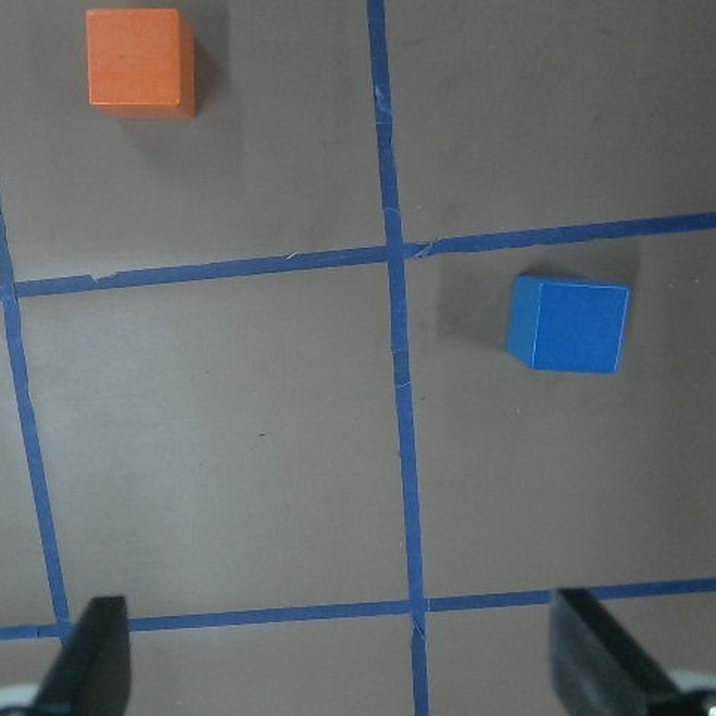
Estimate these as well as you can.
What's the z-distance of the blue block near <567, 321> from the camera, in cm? Its depth is about 38.0cm.
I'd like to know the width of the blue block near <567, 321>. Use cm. That'd be about 6.4cm.
